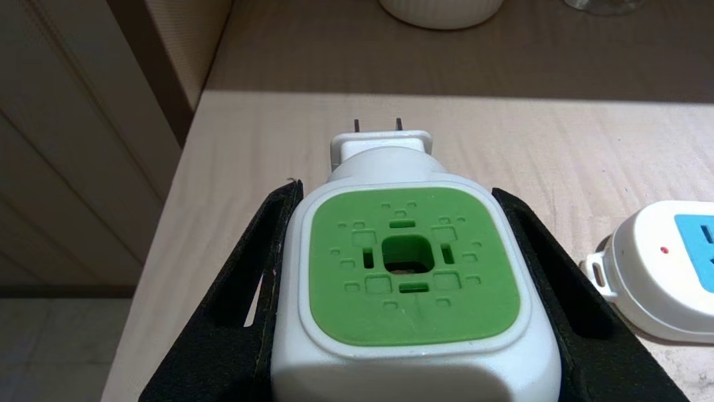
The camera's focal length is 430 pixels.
the worktop at pixel column 532, row 150 distance from viewpoint (inches):
8.9
camera depth of pixel column 94, row 48 (inches):
17.4
estimated depth of pixel column 238, row 77 (inches):
10.2
pixel column 72, row 214 or pixel column 489, row 80 in front:
pixel column 489, row 80
deeper of pixel column 411, row 5 and pixel column 191, row 365:
pixel column 411, row 5
